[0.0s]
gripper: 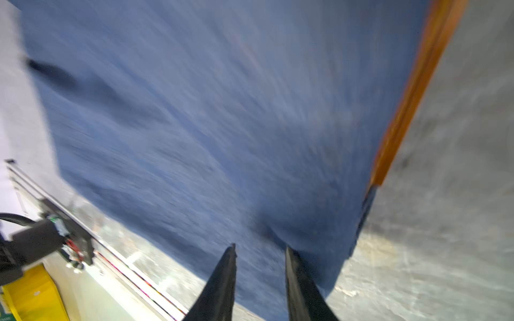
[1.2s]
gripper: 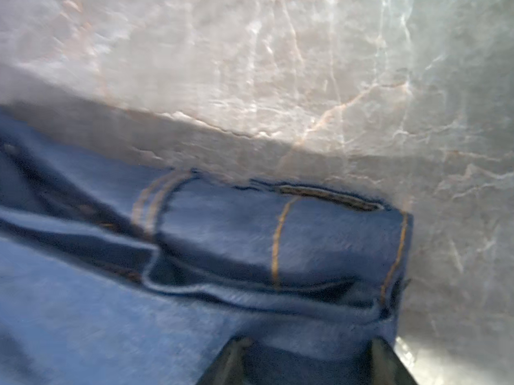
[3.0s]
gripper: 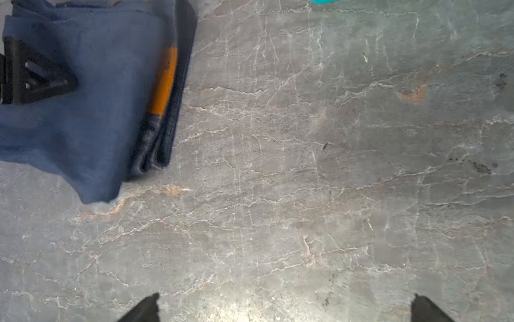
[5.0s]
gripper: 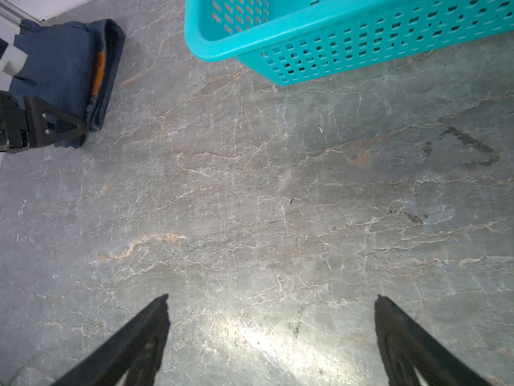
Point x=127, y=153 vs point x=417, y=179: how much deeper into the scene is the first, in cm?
Approx. 16.3 cm
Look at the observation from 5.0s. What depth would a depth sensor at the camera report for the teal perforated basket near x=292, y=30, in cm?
Approx. 12.4 cm
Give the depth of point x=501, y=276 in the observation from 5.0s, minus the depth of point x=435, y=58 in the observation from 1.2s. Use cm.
6.1 cm
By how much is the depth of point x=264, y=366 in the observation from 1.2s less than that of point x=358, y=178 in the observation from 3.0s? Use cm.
10.4 cm
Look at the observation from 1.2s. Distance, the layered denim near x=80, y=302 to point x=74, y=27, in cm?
Approx. 14.5 cm
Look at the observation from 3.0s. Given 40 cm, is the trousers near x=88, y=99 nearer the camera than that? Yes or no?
Yes
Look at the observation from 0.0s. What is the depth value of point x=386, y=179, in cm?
Approx. 9.4 cm
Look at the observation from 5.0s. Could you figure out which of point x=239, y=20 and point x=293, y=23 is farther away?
Point x=239, y=20
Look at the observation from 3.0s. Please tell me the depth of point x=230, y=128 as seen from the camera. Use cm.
Approx. 25.6 cm
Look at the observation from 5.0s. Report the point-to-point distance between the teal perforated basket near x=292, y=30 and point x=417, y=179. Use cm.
Approx. 14.8 cm
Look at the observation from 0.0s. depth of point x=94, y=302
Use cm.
Approx. 40.6 cm
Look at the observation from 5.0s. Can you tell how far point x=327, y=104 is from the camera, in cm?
Approx. 21.4 cm
